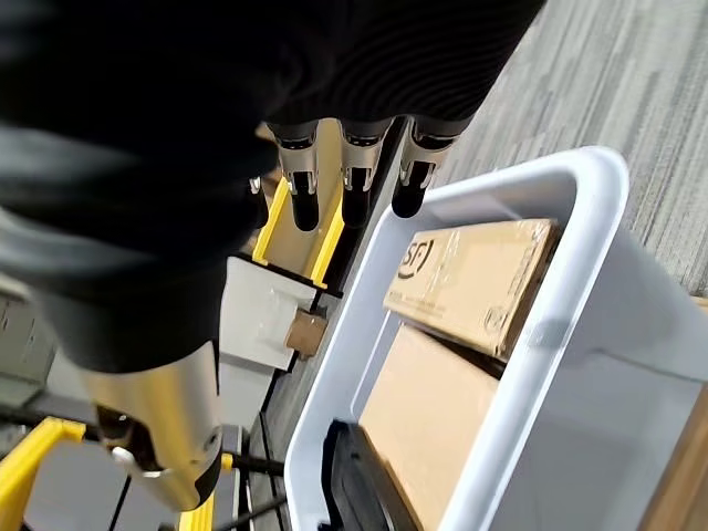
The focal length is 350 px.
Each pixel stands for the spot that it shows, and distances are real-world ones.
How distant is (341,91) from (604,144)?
849mm

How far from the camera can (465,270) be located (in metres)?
0.367

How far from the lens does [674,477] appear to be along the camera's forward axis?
0.293 meters

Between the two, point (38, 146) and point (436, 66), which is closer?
point (38, 146)

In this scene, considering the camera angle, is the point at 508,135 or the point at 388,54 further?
the point at 508,135

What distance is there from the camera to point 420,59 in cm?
6.9

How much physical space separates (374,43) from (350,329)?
17.87 inches

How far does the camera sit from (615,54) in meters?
0.725

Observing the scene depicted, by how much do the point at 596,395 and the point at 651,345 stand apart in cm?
5.8

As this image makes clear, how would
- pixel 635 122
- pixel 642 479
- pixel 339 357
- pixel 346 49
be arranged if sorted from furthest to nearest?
pixel 635 122
pixel 339 357
pixel 642 479
pixel 346 49

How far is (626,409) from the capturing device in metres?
0.256

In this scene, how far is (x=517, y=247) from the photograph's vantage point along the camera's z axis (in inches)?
12.23

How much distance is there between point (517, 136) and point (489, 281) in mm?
763

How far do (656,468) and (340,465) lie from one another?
1.078ft

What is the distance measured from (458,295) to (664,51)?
71.0 centimetres

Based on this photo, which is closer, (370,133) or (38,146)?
(38,146)

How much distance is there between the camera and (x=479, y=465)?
0.225 m

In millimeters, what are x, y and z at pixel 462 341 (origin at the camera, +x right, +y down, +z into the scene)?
(124, 58, 343)

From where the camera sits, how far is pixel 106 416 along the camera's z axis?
64 millimetres

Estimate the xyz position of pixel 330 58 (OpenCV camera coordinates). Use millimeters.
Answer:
(-1, -39, 61)

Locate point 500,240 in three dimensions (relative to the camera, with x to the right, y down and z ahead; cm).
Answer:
(15.6, -4.0, 33.3)

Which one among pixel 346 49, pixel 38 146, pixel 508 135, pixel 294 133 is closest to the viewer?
pixel 38 146

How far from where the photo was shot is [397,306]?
464 mm
